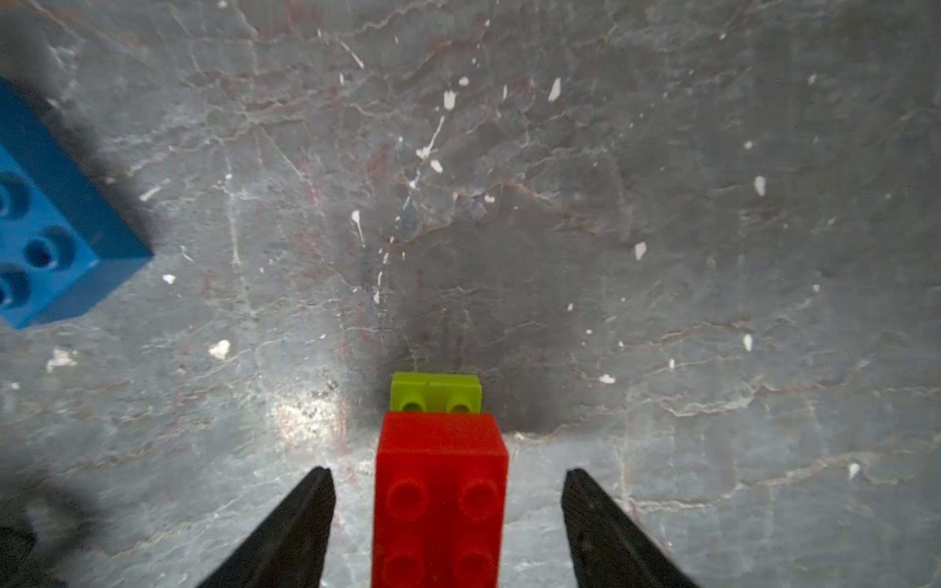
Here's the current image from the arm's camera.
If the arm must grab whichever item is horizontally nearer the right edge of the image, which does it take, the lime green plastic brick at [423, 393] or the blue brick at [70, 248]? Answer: the lime green plastic brick
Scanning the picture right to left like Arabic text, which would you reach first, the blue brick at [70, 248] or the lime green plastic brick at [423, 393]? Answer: the lime green plastic brick
